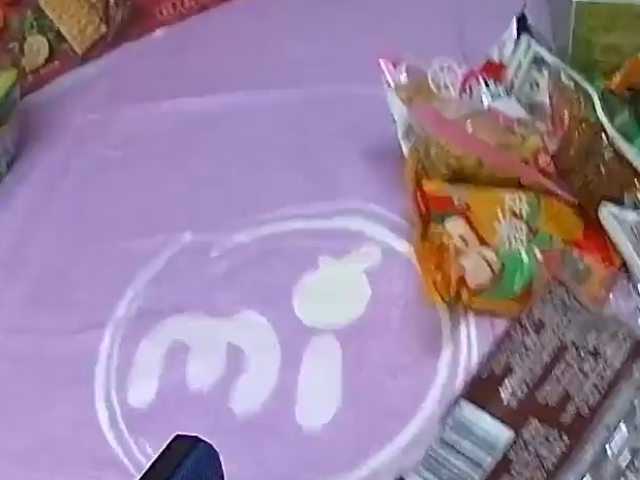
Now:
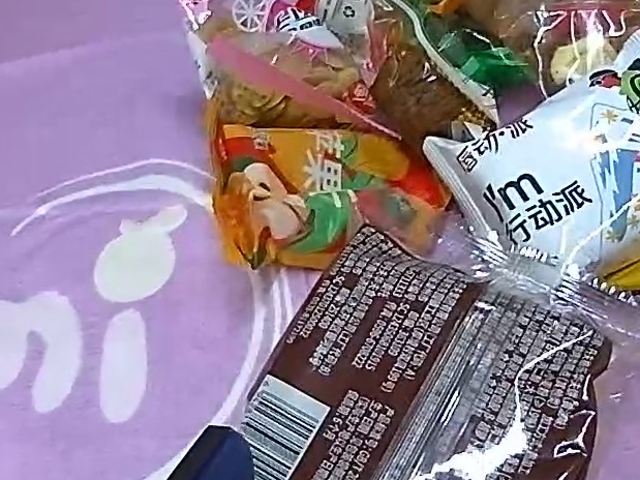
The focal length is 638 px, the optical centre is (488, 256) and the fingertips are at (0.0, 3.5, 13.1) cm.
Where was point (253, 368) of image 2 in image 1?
[442, 395]
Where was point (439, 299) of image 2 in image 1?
[613, 349]
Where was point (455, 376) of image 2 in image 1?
[621, 414]
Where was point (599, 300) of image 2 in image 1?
out of view
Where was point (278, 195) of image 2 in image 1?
[473, 247]
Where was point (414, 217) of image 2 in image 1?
[589, 275]
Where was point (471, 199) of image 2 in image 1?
out of view
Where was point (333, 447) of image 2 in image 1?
[515, 465]
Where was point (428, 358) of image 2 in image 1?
[601, 398]
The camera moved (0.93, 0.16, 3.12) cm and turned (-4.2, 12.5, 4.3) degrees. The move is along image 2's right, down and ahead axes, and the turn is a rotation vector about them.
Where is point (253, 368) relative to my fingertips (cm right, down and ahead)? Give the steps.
In image 1: (442, 395)
Lens distortion: too large to triangulate
Depth by eye: about 17.8 cm
Right of the camera: about -6.9 cm
Down from the camera: about 3.3 cm
Offset = (right, down, depth) - fingertips = (-6.9, 3.3, 17.8) - (0.0, 3.5, 13.1) = (-6.9, -0.2, 4.7) cm
Between the fingers? no
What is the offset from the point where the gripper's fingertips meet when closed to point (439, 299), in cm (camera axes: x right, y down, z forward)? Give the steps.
In image 1: (613, 349)
Lens distortion: small
Corrected for the turn = (613, 349) rotated by (4.2, -12.5, -4.3) degrees = (477, 296)
Parallax in x = 477 - 439 = 38 px
Pixels from centre = 477 - 488 = -11 px
Depth = (focal length * move right - pixels from centre * move ahead) / parallax = (638 * 0.93 - (-11) * 3.12) / 38 = (593.34 - (-34.32)) / 38 = 627.66 / 38 = 16.5 cm
Right of the camera = (x - centre x) * depth / focal length = (439 - 488) * 16.5 / 638 = -1.3 cm
Down from the camera = (y - centre y) * depth / focal length = (299 - 256) * 16.5 / 638 = 1.1 cm
Offset = (right, down, depth) - fingertips = (-1.3, 1.1, 16.5) - (0.0, 3.5, 13.1) = (-1.3, -2.4, 3.4) cm
Between the fingers? no
